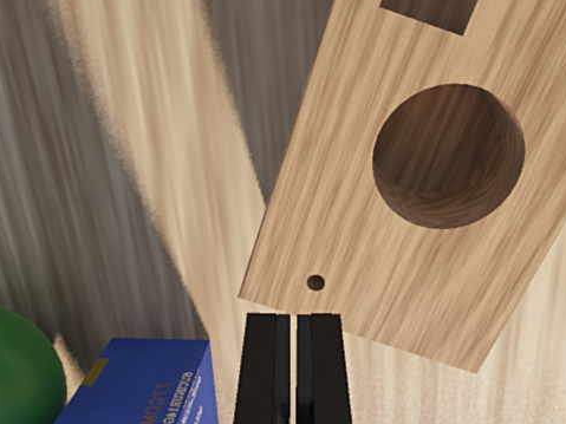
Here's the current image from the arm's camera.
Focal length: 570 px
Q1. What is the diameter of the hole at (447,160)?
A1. 29 millimetres

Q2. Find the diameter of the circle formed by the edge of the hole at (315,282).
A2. 4 millimetres

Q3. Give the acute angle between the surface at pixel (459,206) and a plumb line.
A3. 0 degrees

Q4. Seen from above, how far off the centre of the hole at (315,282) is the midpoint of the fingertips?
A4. 5 millimetres

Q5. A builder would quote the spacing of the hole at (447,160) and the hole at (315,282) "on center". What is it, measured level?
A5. 38 millimetres

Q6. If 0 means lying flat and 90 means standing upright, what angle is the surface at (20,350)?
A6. 88 degrees

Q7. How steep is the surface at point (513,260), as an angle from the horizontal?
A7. 0 degrees

